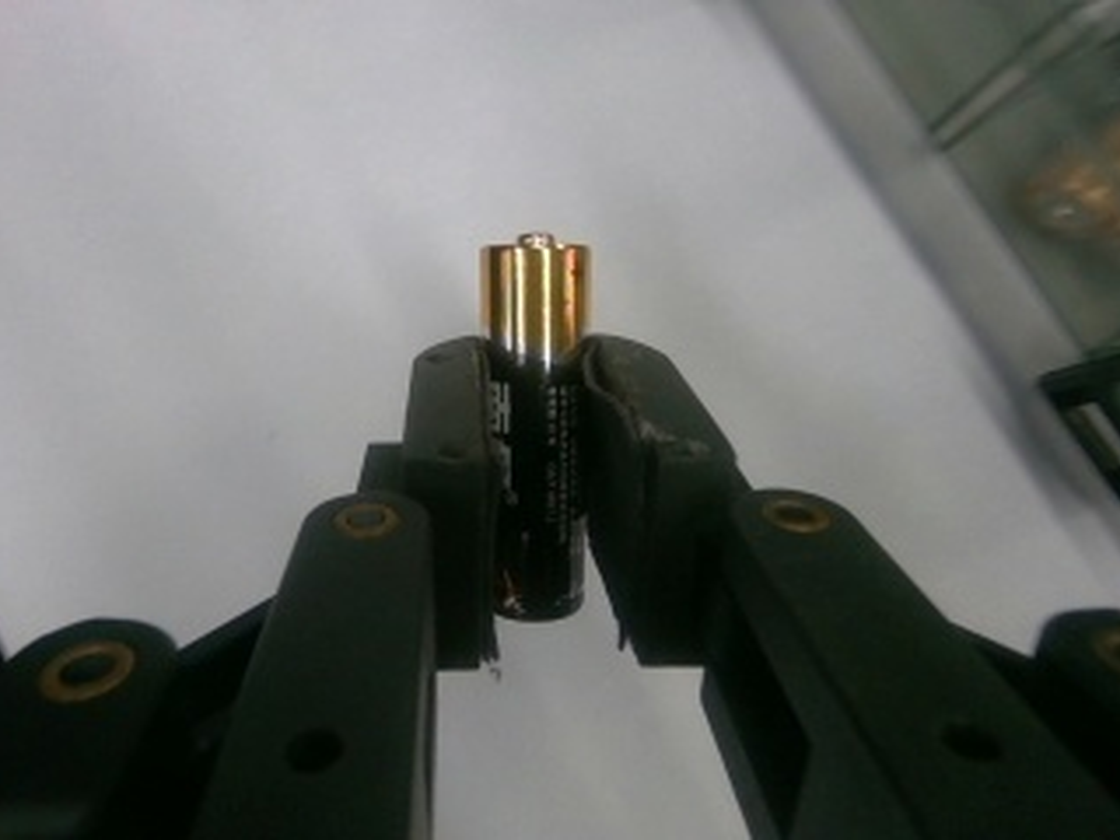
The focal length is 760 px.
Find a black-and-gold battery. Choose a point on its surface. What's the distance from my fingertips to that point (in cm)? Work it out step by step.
Where the fingertips would meet: pixel (538, 464), depth ≈ 11.2 cm
Black-and-gold battery: pixel (533, 271), depth ≈ 8.6 cm
Ahead = object depth − fingertip depth = 8.6 − 11.2 = -2.6 cm
Right of the fingertips ≈ -0.3 cm
Down from the fingertips ≈ -2.3 cm
Straight-line distance = √(ahead² + right² + down²) = √((-2.6)² + (-0.3)² + (-2.3)²) = 3.5 cm
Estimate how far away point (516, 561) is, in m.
0.092
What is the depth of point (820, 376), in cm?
14.0
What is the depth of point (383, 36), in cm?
14.8
